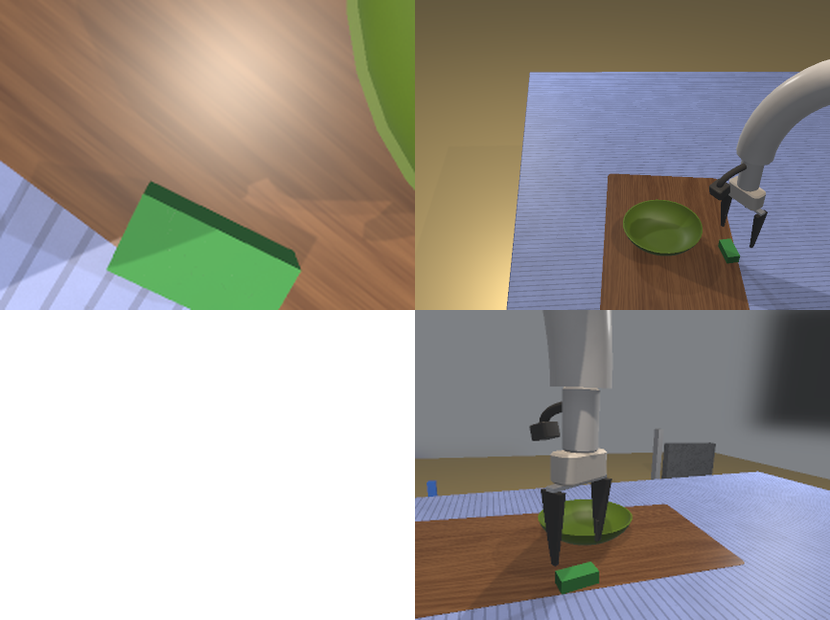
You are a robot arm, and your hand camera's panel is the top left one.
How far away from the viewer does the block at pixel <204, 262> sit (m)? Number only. 0.192
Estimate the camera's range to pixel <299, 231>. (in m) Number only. 0.210
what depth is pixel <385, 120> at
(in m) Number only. 0.160
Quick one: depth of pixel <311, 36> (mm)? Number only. 199
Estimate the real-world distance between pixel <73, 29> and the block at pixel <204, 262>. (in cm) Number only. 8.8
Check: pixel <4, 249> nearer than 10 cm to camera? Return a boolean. False
